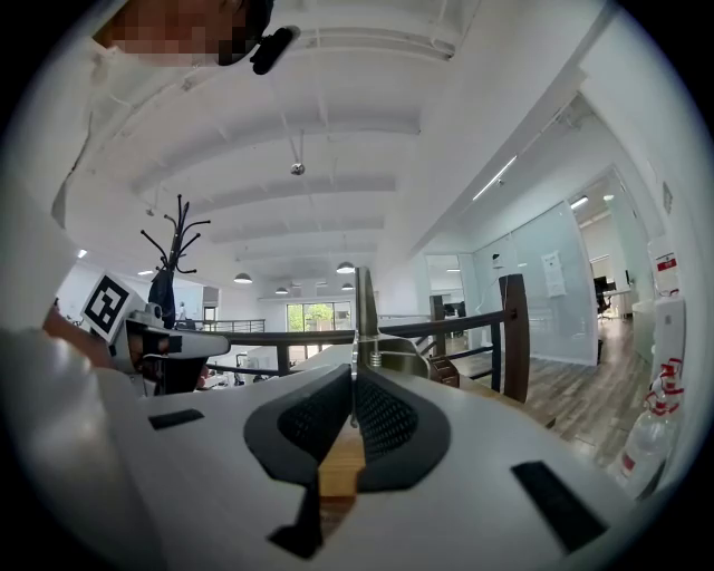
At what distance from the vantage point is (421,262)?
361.6 centimetres

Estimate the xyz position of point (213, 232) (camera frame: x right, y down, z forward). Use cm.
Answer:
(-437.7, -150.9, 404.5)

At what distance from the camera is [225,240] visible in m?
4.25

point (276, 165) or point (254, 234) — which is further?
point (254, 234)

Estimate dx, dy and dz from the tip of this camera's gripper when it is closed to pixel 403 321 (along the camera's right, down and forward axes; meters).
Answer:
(0.708, 0.564, 2.439)

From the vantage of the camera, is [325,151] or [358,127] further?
[325,151]

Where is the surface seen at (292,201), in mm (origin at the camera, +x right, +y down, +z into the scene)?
(-1532, -1895, 3558)

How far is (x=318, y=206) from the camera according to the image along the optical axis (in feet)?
12.70

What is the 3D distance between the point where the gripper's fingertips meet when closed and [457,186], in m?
1.97

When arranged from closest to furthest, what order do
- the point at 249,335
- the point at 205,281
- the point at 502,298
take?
1. the point at 249,335
2. the point at 502,298
3. the point at 205,281

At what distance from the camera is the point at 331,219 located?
4.40 meters

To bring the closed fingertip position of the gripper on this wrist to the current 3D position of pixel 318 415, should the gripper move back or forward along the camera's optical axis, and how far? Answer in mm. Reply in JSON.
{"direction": "back", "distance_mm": 35}

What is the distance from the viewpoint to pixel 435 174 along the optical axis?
5.929 feet

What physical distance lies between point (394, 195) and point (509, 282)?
10.517ft

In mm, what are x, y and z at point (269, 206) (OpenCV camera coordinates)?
(-2172, -1844, 3621)

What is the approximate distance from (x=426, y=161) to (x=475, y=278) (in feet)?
10.01

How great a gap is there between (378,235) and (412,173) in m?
2.77

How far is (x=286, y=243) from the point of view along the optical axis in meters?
5.08

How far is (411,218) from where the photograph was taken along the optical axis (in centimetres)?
279.1

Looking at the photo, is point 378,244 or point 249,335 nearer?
point 249,335

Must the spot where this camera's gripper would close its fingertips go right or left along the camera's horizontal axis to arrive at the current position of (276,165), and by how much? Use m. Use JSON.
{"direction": "left", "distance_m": 1.501}

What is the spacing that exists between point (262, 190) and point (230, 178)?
72.1 cm

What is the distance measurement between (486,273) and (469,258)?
25.41 inches

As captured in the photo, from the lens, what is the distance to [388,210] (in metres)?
4.15

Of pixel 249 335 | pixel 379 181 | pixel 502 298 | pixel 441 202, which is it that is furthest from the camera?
pixel 379 181

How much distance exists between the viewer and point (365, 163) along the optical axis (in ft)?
8.96

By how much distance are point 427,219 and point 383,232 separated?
285.5 centimetres
